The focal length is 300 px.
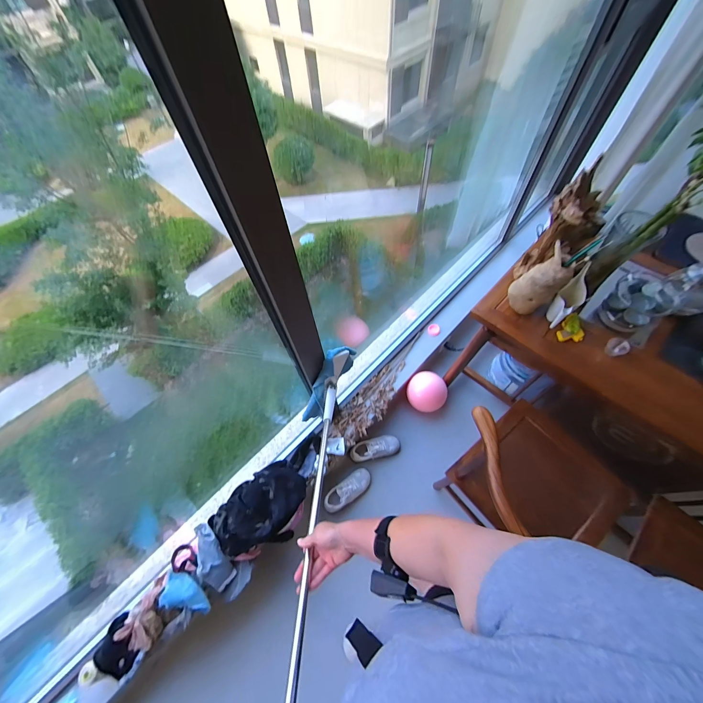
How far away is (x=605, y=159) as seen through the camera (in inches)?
47.55

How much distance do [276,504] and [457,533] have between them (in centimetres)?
82.6

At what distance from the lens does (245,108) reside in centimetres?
37.8

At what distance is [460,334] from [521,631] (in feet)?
4.769

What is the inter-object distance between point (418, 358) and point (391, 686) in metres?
1.358

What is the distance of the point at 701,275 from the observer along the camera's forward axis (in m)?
0.855

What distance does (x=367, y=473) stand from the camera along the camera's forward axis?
139.6 cm

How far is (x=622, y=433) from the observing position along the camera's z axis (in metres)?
1.067

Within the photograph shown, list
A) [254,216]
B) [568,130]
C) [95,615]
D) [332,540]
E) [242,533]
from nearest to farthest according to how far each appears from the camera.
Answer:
[254,216], [332,540], [242,533], [95,615], [568,130]

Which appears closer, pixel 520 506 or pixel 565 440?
pixel 565 440

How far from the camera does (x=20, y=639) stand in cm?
101.0

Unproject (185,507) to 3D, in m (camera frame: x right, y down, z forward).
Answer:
(-0.621, 0.582, 1.118)

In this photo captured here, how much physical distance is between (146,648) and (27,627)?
49.6 cm

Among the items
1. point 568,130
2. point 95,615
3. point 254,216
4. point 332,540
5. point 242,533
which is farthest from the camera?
point 568,130

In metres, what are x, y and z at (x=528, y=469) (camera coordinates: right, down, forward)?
(0.667, 0.445, 1.125)

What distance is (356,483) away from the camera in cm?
134.3

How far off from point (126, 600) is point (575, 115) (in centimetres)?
307.8

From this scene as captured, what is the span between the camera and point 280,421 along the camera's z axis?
4.541 ft

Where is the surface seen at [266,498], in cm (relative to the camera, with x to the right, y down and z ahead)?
(-30.1, 51.7, 105.5)

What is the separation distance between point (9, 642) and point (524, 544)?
1678mm

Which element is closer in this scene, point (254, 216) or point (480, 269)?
point (254, 216)

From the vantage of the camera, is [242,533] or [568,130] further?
[568,130]

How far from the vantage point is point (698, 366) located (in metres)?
0.833
